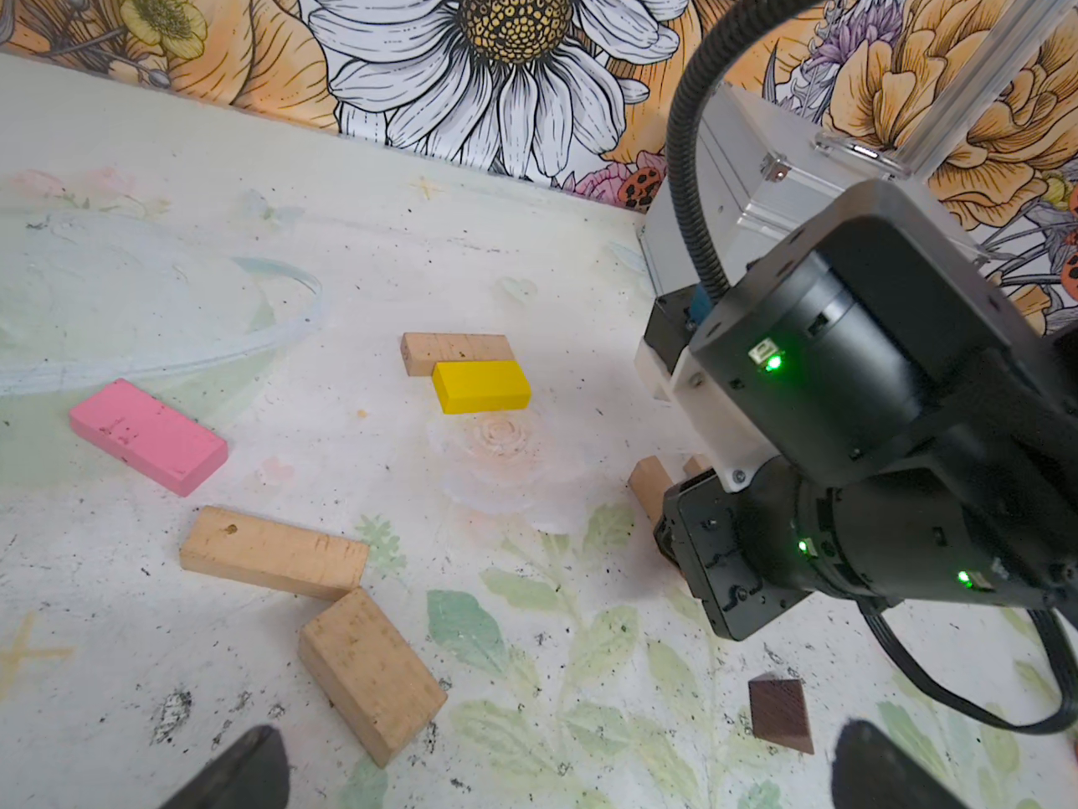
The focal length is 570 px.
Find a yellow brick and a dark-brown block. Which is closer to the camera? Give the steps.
Yellow brick: at (469, 384), depth ≈ 37.0 cm
Dark-brown block: at (782, 726), depth ≈ 31.1 cm
Comparison: 31.1 < 37.0
Answer: dark-brown block
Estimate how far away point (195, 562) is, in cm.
24.8
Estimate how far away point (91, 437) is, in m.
0.27
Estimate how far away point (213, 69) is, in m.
0.49
